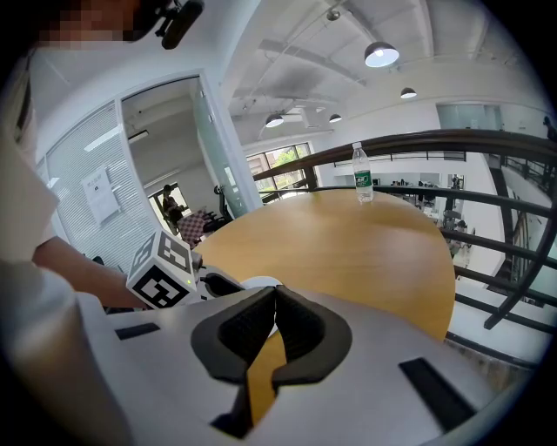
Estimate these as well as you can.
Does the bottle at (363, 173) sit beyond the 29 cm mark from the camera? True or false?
true

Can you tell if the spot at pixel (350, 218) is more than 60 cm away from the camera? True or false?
false

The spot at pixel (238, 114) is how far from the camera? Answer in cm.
about 352.7 cm

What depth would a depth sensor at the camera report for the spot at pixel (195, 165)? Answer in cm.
about 332.1 cm

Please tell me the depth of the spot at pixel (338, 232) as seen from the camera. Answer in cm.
about 36.0 cm

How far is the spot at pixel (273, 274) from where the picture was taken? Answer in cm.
about 29.7 cm

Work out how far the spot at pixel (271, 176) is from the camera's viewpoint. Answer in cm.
about 130.0 cm

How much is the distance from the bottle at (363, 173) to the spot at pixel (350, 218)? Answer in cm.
about 17.7 cm

